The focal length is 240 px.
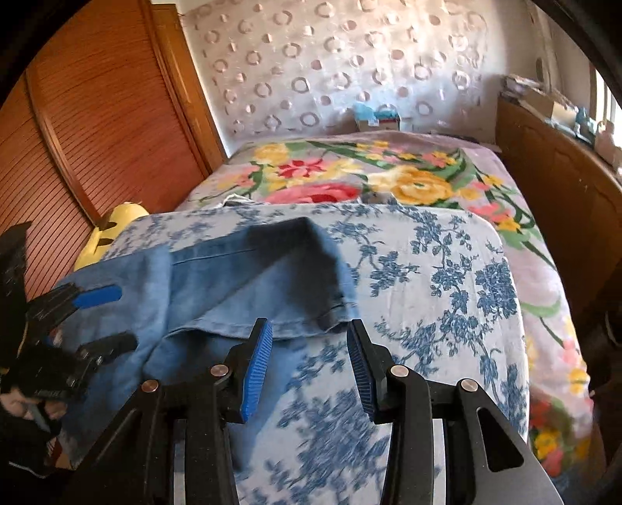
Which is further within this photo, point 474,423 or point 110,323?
point 110,323

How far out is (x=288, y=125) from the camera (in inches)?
69.18

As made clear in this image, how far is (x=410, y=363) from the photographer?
0.158 meters

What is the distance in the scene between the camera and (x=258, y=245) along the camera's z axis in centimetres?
24.9

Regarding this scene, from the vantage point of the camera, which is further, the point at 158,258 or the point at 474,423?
the point at 158,258

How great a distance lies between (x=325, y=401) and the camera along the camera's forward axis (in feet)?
0.506

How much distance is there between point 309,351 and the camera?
180 mm

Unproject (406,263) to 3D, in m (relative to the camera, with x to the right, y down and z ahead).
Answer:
(0.093, -0.003, 0.215)

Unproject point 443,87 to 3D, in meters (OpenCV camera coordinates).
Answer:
(0.972, -1.294, 1.163)

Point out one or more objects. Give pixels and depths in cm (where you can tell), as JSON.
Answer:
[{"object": "wooden sliding doors", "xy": [97, 117]}, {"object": "yellow plush toy", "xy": [113, 229], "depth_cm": 58.0}, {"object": "floral blanket", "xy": [350, 175], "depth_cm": 85.6}, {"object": "pants", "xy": [218, 288], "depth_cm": 23.0}]

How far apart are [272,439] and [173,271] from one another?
21.3 centimetres

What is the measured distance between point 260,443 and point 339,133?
6.596ft

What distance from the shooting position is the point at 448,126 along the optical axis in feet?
4.509

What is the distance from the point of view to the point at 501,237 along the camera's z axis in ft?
1.708

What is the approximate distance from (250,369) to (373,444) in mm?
115

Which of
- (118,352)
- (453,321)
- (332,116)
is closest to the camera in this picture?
(118,352)

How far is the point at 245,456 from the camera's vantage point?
13.1 centimetres

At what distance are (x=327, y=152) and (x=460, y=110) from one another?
4.068ft
